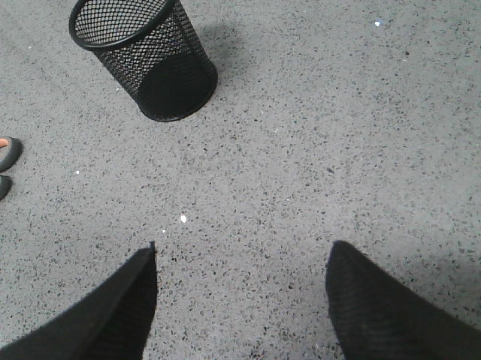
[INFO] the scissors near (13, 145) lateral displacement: Left 9.0 inches.
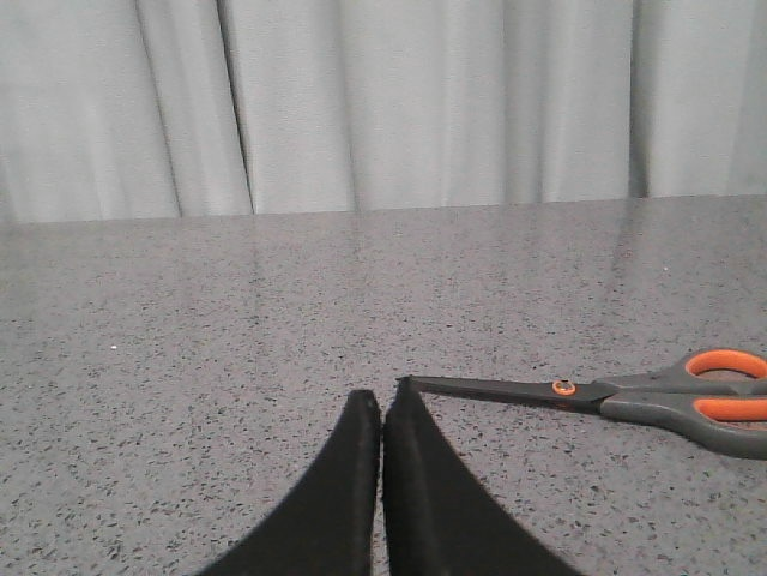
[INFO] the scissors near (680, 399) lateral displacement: Right 5.4 inches.
